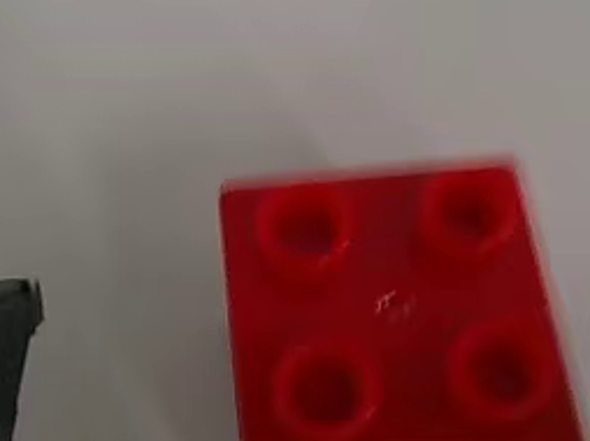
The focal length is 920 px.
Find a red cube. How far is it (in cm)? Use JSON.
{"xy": [403, 386], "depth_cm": 9.6}
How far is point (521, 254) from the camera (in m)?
0.10
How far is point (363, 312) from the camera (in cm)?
9.9
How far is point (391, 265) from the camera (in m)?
0.10
